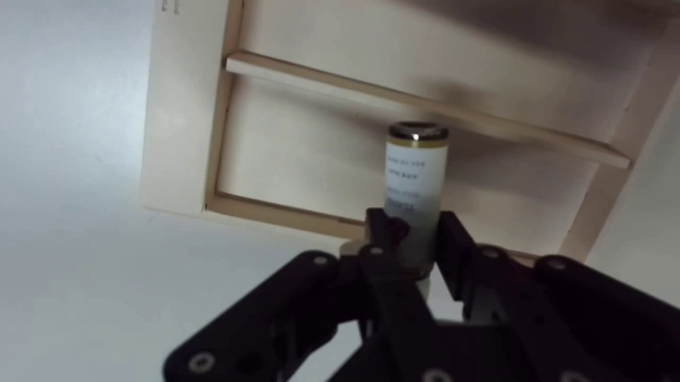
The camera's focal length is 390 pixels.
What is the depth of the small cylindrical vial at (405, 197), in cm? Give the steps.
Real size: about 2.3 cm
Edges: (385, 195), (441, 201)
Size in pixels = sqrt((441 - 385)^2 + (201 - 195)^2) = 56 px
Distance = focal length * real size / size in pixels = 390 * 2.3 / 56 = 16.0 cm
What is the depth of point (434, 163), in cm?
15.3
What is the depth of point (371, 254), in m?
0.126
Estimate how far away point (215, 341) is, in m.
0.087
